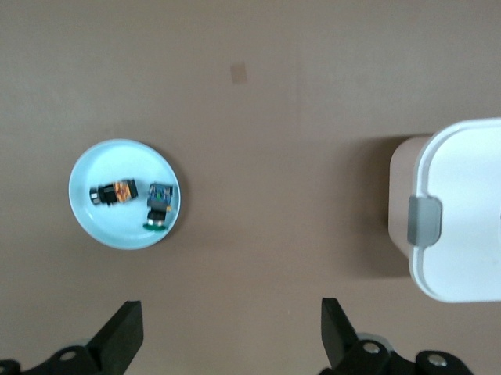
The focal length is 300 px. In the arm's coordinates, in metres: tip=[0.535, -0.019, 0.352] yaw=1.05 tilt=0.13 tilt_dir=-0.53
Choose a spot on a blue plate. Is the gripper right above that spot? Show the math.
Blue plate: pixel (113, 160)
Going straight down, the gripper lands at: (247, 182)
Offset right in the image ≈ -0.223 m
Offset up in the image ≈ 0.041 m
Image right, in the arm's axes = (cos(yaw), sin(yaw)) = (cos(1.05), sin(1.05)) = (0.498, 0.867)
Image up, in the arm's axes = (-sin(yaw), cos(yaw)) = (-0.867, 0.498)
Move = offset right × image right + offset up × image up = -0.223 × (0.498, 0.867) + 0.041 × (-0.867, 0.498) = (-0.147, -0.173) m
New position = tip + move = (0.535, -0.019) + (-0.147, -0.173) = (0.388, -0.192) m
Distance to move = √((-0.147)² + (-0.173)²) = 0.227 m
Lined up (within 0.02 m)? 0.227 ≥ 0.02, so no
